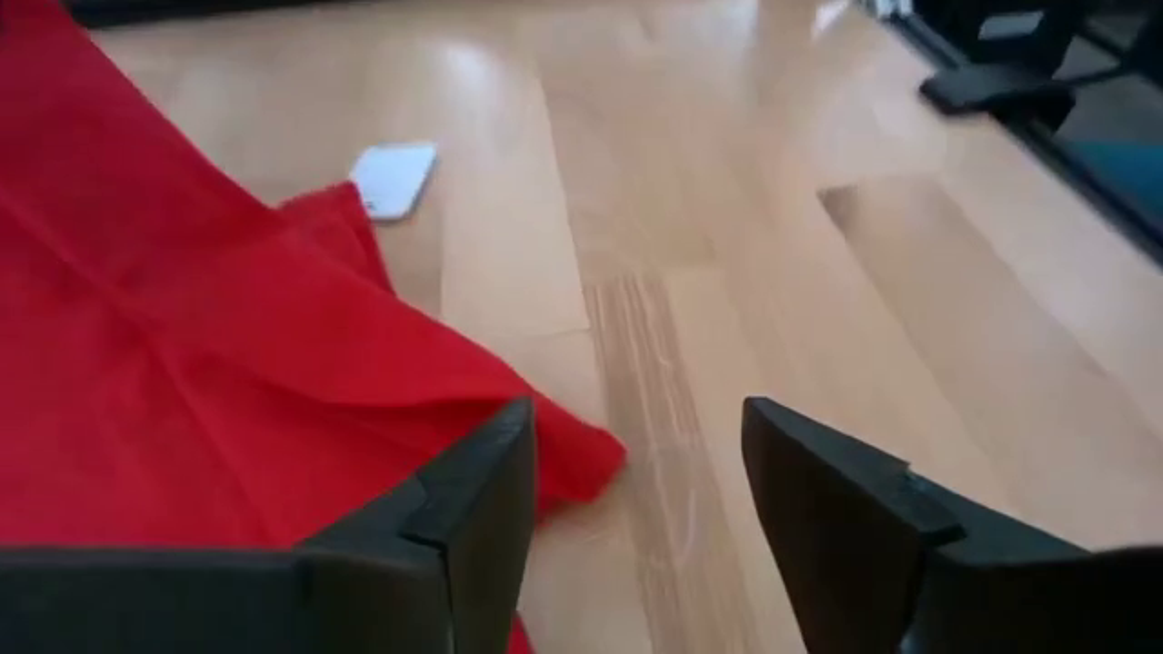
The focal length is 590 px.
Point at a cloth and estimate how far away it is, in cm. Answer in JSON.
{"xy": [231, 387], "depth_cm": 17.0}
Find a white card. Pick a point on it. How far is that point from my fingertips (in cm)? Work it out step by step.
Where the fingertips would meet: pixel (640, 436), depth: about 11.0 cm
White card: pixel (393, 164), depth: about 25.2 cm
Ahead = object depth - fingertip depth = 25.2 - 11.0 = 14.2 cm
Right of the fingertips: about -9.3 cm
Down from the fingertips: about -9.2 cm
Total distance = sqrt(ahead^2 + right^2 + down^2) = sqrt(14.2^2 + (-9.3)^2 + (-9.2)^2) = 19.3 cm
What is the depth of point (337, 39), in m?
0.342
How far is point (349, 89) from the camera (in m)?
0.300
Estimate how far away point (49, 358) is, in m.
0.180
